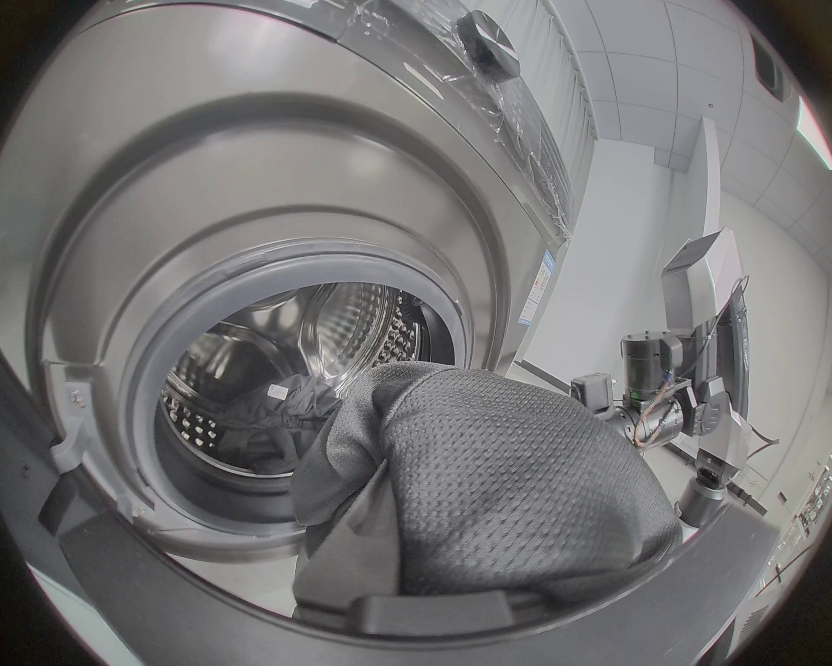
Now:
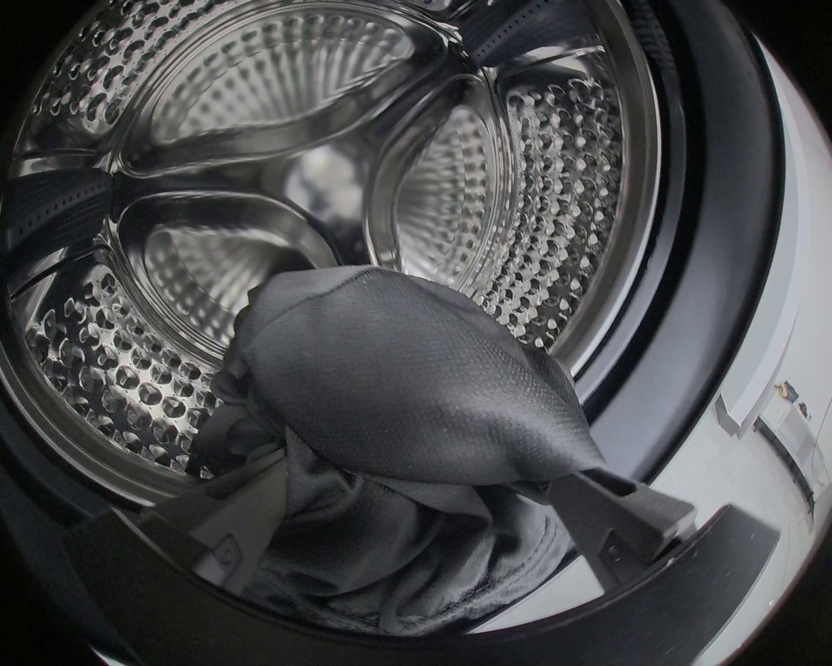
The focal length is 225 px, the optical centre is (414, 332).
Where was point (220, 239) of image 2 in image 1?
[215, 340]
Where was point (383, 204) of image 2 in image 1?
[306, 327]
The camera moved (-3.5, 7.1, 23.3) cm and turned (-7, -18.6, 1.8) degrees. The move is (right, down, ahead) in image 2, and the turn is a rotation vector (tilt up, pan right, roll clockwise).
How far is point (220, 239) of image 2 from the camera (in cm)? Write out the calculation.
In image 1: (215, 340)
Lens distortion: too large to triangulate
Depth by eye ~ 16.9 cm
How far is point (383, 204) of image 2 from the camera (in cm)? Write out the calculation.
In image 1: (306, 327)
Lens distortion: too large to triangulate
Depth by eye ~ 20.4 cm
